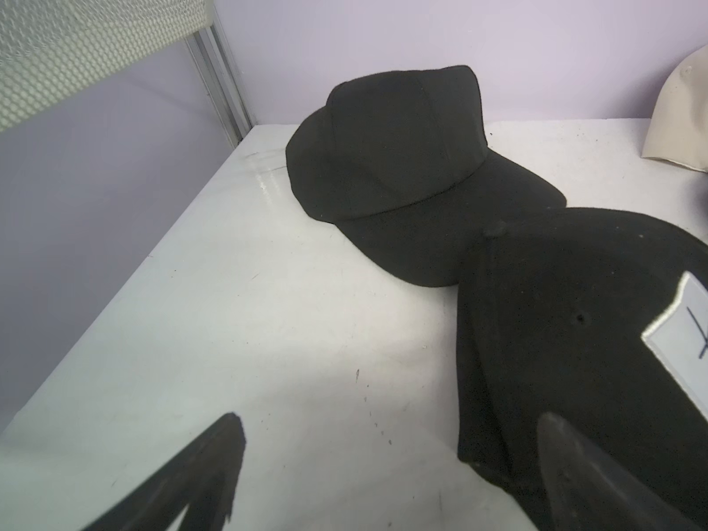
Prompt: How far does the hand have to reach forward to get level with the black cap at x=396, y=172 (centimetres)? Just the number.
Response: 17.9

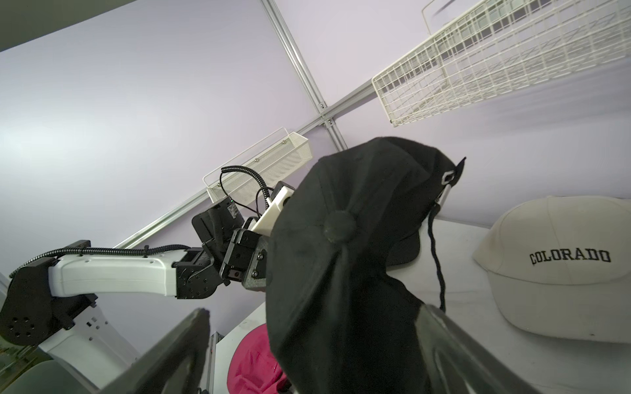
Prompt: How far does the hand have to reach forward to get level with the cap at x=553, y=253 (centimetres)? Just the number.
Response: 19.3

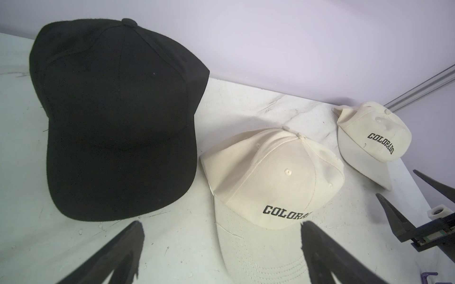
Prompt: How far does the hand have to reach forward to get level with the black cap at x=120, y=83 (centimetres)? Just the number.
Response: 10.9

